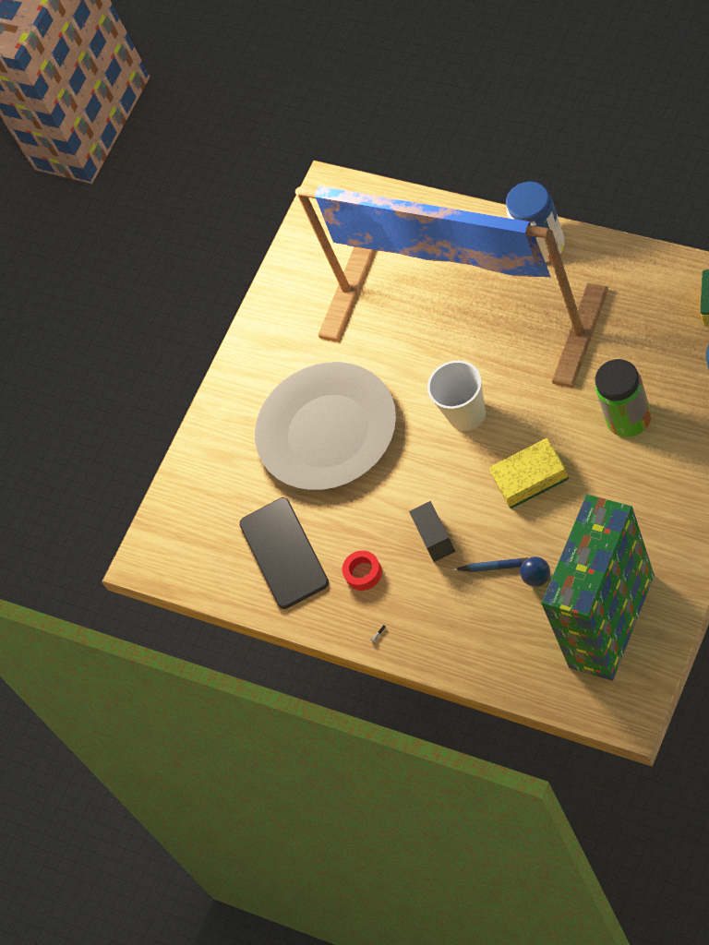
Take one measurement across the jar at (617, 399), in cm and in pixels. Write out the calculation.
Physical size ≈ 6.0 cm
Opposite edges: (600, 404), (645, 391)
Apparent size = √((645 - 600)² + (404 - 391)²) = 47 px
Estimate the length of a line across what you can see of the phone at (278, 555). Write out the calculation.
Physical size ≈ 7.5 cm
Opposite edges: (259, 565), (308, 540)
Apparent size = √((308 - 259)² + (565 - 540)²) = 55 px
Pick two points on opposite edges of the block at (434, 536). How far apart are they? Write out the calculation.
Physical size ≈ 7.5 cm
Opposite edges: (419, 505), (444, 556)
Apparent size = √((444 - 419)² + (556 - 505)²) = 57 px
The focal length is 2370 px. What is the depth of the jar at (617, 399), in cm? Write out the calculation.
Depth = focal length × physical size / apparent size = 2370 × 6.0 / 47 = 302.6 cm
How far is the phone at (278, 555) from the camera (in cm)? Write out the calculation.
Depth = focal length × physical size / apparent size = 2370 × 7.5 / 55 = 323.2 cm
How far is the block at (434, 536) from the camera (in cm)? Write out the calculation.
Depth = focal length × physical size / apparent size = 2370 × 7.5 / 57 = 311.8 cm
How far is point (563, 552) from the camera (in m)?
2.883
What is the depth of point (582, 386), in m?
3.220
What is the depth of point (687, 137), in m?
4.386
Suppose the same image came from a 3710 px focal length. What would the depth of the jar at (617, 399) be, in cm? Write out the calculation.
Depth = focal length × physical size / apparent size = 3710 × 6.0 / 47 = 473.6 cm
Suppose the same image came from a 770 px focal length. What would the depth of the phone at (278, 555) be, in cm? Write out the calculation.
Depth = focal length × physical size / apparent size = 770 × 7.5 / 55 = 105.0 cm
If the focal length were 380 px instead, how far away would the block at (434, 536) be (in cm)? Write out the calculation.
Depth = focal length × physical size / apparent size = 380 × 7.5 / 57 = 50.0 cm
